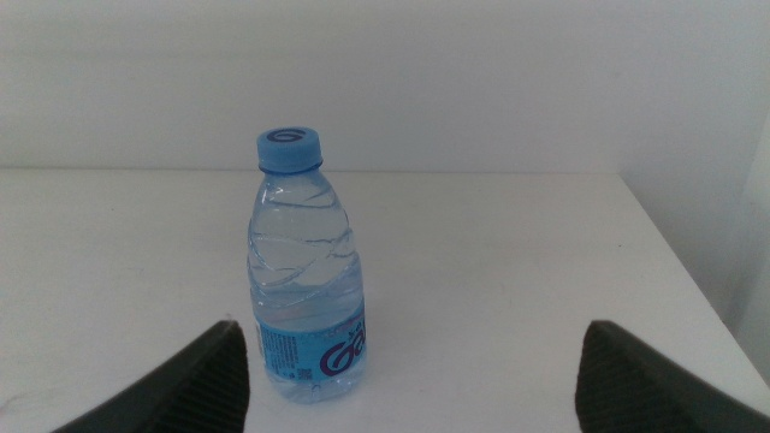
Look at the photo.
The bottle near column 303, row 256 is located 7 inches from the end effector's fingertips.
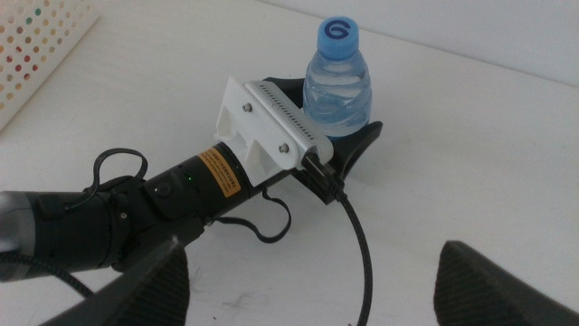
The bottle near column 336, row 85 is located 10 inches from the end effector's fingertips.
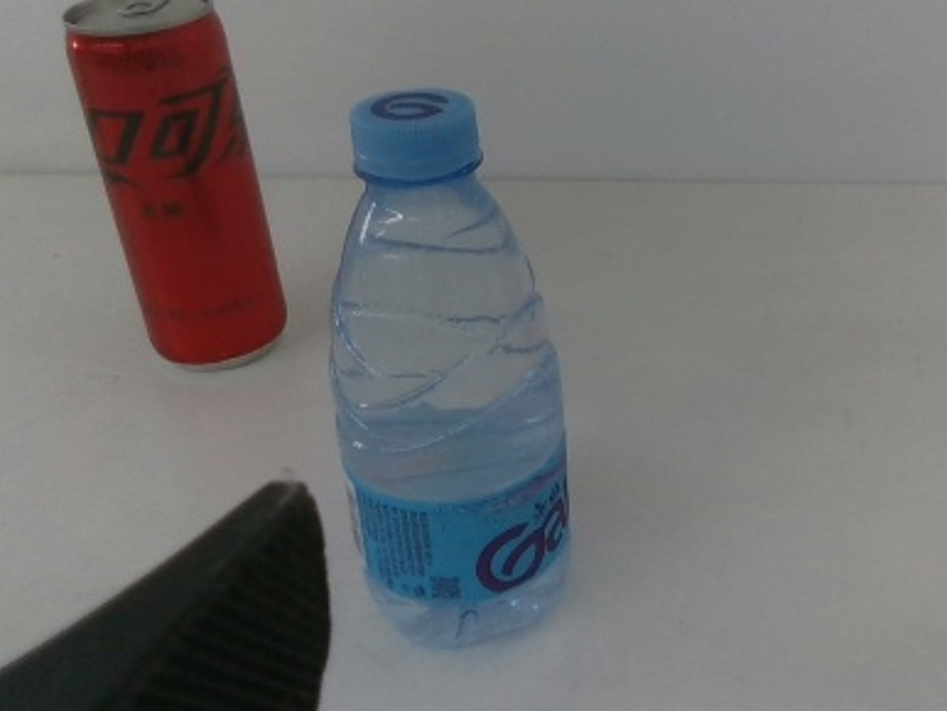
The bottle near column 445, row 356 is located 7 inches from the end effector's fingertips.
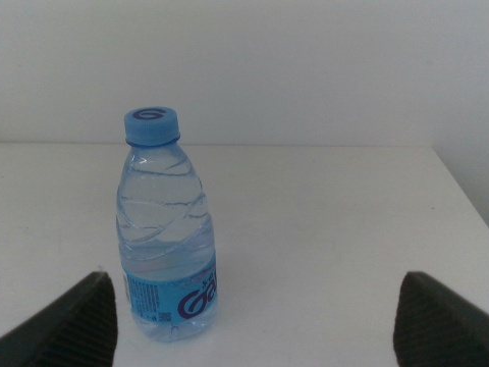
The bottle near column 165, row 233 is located 7 inches from the end effector's fingertips.
